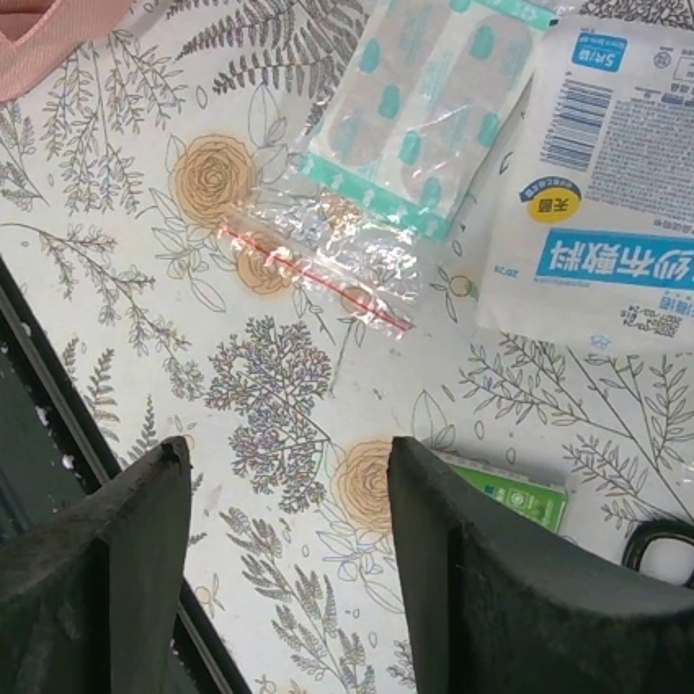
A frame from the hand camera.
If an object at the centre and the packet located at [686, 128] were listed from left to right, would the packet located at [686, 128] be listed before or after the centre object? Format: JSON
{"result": "after"}
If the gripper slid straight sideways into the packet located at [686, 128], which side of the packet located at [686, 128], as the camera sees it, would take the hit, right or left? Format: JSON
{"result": "left"}
